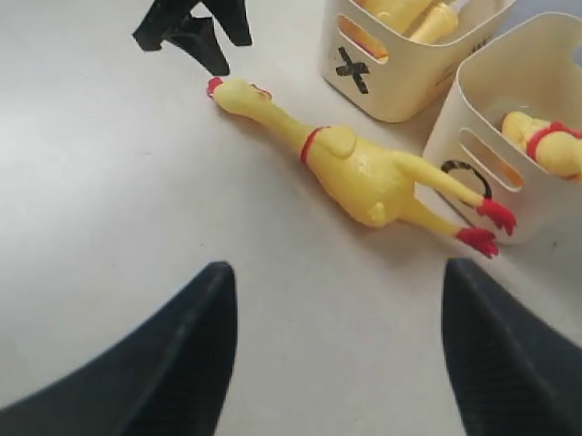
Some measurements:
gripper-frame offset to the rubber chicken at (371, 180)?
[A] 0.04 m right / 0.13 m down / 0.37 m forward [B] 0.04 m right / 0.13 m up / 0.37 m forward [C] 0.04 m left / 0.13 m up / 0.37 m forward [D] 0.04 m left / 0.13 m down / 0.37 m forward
[A]
